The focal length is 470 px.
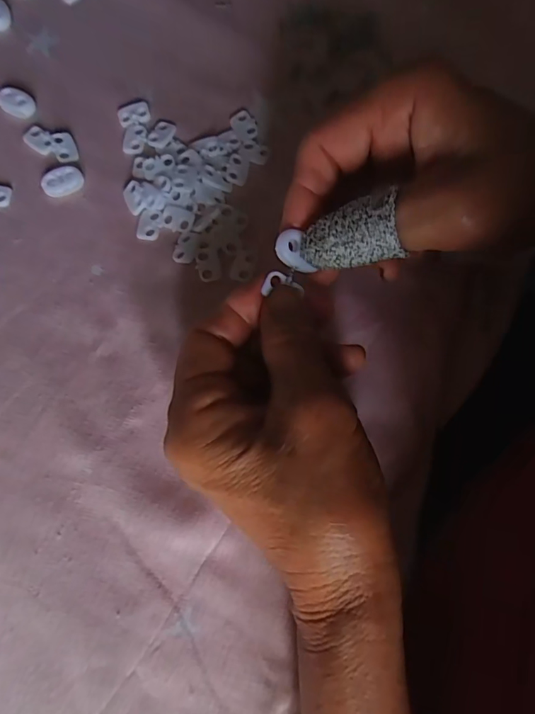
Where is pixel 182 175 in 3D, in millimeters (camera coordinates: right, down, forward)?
(-46, -98, 262)

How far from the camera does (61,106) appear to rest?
0.939 ft

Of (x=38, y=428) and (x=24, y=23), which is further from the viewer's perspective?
(x=24, y=23)

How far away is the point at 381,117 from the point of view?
18.1 centimetres

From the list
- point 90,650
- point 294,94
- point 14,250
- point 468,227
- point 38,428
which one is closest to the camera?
point 468,227

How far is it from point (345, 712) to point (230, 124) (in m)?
0.289

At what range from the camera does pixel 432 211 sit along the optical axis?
168 mm

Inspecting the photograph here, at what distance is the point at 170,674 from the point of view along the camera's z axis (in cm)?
19.0

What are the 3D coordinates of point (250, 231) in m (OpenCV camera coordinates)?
(-0.009, -0.067, 0.258)

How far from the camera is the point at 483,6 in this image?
0.289 m

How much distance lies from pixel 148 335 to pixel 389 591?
0.163 meters

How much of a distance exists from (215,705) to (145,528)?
0.256ft

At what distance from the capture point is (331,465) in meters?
0.148

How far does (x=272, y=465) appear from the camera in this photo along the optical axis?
0.154 m

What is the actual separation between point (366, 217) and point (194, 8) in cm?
22.8

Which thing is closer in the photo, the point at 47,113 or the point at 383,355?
the point at 383,355

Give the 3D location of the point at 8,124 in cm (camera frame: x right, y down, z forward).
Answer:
(-14.8, -13.3, 28.1)

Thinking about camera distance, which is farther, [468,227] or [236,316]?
[236,316]

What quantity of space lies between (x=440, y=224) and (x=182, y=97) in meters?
0.194

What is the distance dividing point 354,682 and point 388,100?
20.2cm

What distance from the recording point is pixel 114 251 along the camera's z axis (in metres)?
0.257

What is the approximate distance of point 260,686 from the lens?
18.8 cm

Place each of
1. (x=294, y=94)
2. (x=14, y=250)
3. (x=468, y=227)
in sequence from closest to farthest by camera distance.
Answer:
(x=468, y=227)
(x=14, y=250)
(x=294, y=94)
